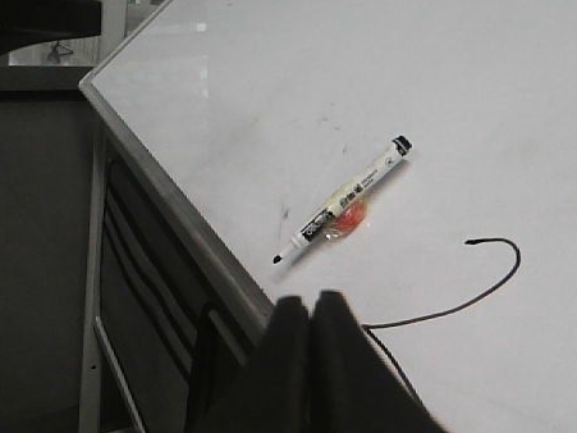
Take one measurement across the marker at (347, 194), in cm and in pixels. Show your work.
Real size ≈ 13.8 cm
Edge pixels: (274, 261), (407, 141)
Size in the image = √((407 - 274)² + (261 - 141)²) = 179 px
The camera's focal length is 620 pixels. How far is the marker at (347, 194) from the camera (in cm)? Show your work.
Distance = focal length · real size / size in the image = 620 · 13.8 / 179 = 47.8 cm
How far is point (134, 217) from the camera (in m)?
0.867
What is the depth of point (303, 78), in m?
0.630
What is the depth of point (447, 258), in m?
0.420
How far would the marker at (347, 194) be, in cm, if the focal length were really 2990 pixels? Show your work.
Distance = focal length · real size / size in the image = 2990 · 13.8 / 179 = 230.5 cm
